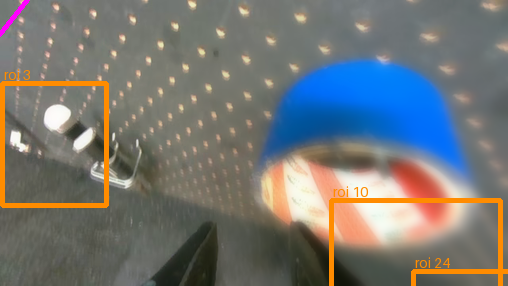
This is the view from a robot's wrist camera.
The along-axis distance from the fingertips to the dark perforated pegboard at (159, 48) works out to 0.088 metres.
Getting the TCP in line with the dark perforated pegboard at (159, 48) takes 0.057 metres to the left and 0.052 metres up.
